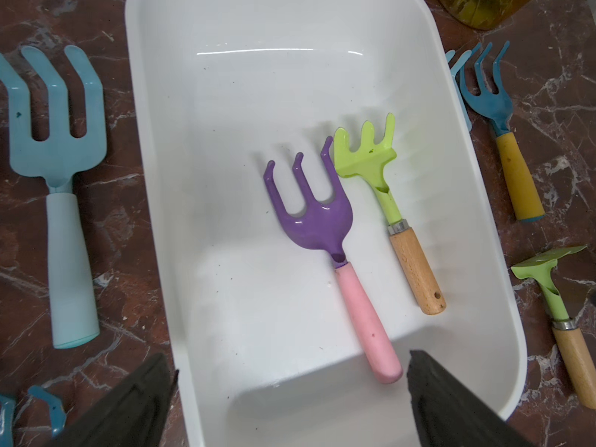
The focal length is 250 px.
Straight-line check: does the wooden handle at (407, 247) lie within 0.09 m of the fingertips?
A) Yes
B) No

B

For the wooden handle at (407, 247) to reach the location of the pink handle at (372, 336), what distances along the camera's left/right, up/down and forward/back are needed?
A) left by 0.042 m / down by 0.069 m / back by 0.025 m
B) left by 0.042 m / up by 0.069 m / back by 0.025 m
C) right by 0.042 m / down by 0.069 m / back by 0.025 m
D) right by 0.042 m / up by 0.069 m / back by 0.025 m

A

